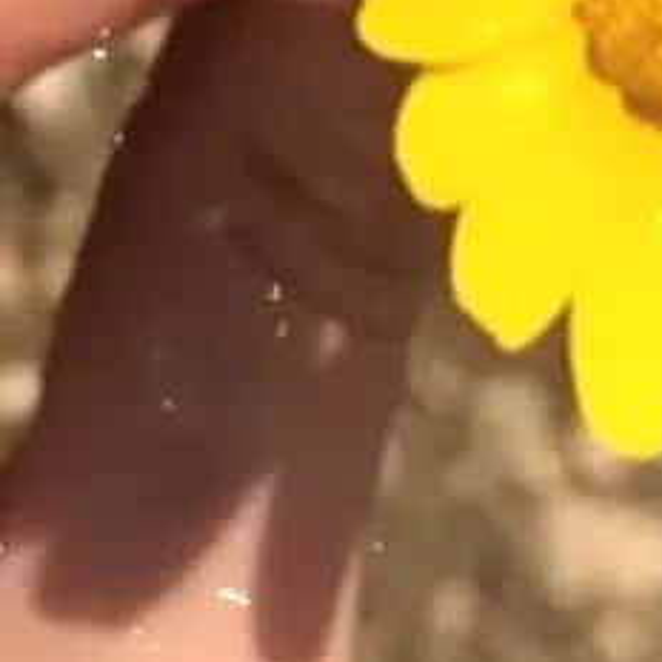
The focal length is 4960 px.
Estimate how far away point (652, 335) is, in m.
0.209
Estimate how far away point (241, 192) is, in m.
0.247
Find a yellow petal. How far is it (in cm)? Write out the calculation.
Pixel: (640, 303)
Edge pixels: (629, 457), (654, 132)
Size in pixels = sqrt((654 - 629)^2 + (457 - 132)^2) = 326 px
True size: about 1.4 cm
Distance = focal length * true size / size in pixels = 4960 * 1.4 / 326 = 21.3 cm
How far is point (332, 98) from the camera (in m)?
0.238
